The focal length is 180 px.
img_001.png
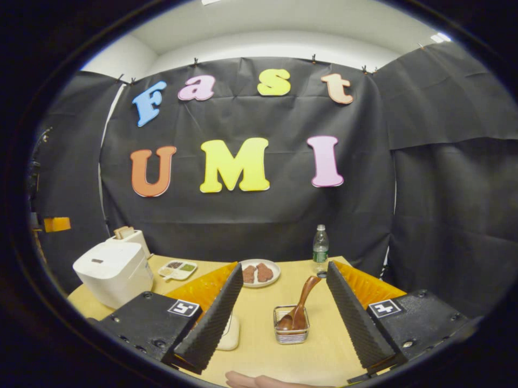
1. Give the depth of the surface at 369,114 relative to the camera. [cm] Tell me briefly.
Depth: 79.9 centimeters.
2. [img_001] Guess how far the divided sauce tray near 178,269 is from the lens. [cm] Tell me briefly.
The divided sauce tray near 178,269 sits about 65.6 centimeters away.
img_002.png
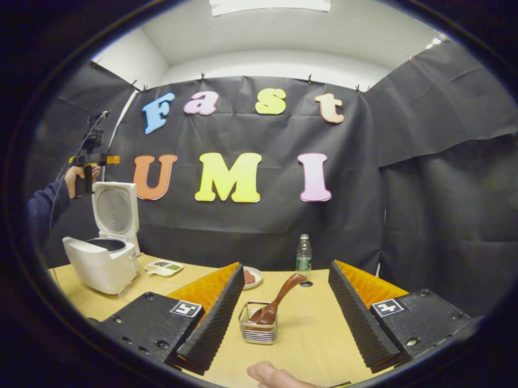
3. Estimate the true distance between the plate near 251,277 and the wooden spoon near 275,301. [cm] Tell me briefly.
Close to 36.9 centimeters.
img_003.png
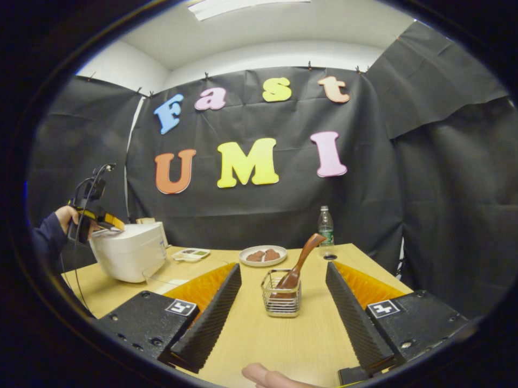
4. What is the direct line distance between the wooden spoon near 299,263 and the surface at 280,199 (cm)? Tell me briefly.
Somewhere around 61.2 centimeters.
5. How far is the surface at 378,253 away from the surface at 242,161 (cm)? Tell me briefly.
Estimated: 106.9 centimeters.
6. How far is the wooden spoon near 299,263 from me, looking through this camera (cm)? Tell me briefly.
Estimated at 34.4 centimeters.
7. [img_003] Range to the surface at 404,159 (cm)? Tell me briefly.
It's 70.8 centimeters away.
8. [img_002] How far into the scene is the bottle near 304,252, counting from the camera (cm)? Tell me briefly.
About 62.3 centimeters.
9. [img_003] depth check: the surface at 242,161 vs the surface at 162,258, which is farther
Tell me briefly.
The farther one is the surface at 242,161.
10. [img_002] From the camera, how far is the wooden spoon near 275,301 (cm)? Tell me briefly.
Somewhere near 30.4 centimeters.
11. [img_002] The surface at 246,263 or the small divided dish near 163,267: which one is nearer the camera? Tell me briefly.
The small divided dish near 163,267 is closer to the camera.
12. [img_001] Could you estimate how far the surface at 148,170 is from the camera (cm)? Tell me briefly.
82.8 centimeters.
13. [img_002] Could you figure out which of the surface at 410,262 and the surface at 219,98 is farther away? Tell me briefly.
The surface at 219,98 is deeper.
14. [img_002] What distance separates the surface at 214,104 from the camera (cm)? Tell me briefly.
I'd estimate 99.9 centimeters.
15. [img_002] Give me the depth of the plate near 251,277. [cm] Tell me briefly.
I'd estimate 64.2 centimeters.
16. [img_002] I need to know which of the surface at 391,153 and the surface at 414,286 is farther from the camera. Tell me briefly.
The farther one is the surface at 391,153.
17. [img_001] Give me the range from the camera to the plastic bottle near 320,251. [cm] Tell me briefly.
It's about 60.6 centimeters away.
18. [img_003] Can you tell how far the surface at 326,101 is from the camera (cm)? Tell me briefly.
The depth is 91.0 centimeters.
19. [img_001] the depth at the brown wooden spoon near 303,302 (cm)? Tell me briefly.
The depth is 31.7 centimeters.
